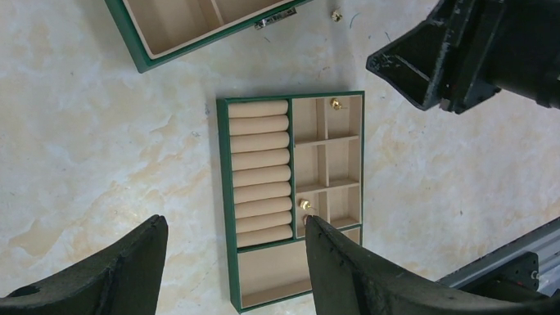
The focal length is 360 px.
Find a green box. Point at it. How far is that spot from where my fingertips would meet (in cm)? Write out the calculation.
Where the fingertips would meet: pixel (235, 222), depth ≈ 14.9 cm
Green box: pixel (297, 132), depth ≈ 37.0 cm
Ahead = object depth - fingertip depth = 37.0 - 14.9 = 22.1 cm
Right of the fingertips ≈ 6.5 cm
Down from the fingertips ≈ -6.6 cm
Straight-line distance = √(ahead² + right² + down²) = √(22.1² + 6.5² + (-6.6)²) = 24.0 cm
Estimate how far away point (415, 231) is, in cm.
46.1
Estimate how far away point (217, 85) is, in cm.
33.5
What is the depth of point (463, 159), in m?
0.469
